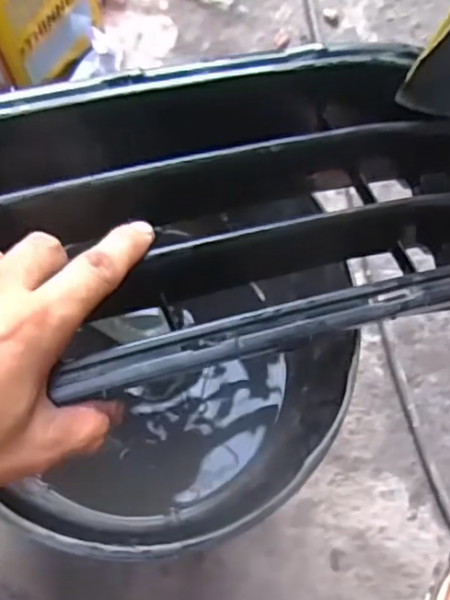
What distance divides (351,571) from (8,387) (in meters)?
0.624

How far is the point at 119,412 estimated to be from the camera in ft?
1.017

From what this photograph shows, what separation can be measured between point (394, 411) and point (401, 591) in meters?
0.220

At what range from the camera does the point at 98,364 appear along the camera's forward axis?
0.987 feet

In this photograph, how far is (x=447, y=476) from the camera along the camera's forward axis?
79.5 centimetres

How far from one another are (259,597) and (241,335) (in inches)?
19.81

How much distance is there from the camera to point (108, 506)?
1.962ft

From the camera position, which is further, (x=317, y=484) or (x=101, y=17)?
(x=101, y=17)

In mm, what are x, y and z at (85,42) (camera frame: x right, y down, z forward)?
(-181, -320, 887)

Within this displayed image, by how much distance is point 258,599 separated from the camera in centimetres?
69.7

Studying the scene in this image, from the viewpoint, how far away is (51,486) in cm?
57.0

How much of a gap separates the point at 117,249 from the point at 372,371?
59.7 centimetres

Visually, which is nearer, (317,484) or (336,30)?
(317,484)

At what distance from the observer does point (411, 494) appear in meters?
0.778

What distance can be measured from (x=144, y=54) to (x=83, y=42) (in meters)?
0.081

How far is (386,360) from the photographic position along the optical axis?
83.4 centimetres

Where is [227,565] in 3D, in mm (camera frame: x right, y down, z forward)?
(4, 307, 702)

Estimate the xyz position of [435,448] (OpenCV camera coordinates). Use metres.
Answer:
(0.266, 0.191, 0.808)

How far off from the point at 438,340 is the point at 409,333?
0.037 m

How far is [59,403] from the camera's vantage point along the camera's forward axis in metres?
0.284
